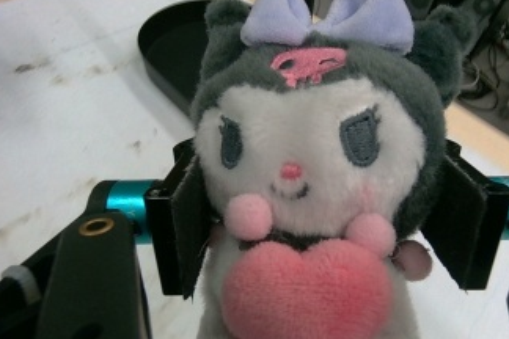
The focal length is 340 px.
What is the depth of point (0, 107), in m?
0.321
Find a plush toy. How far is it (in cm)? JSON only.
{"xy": [324, 96], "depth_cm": 7.8}
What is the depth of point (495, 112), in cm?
138.3
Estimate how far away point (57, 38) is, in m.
0.389
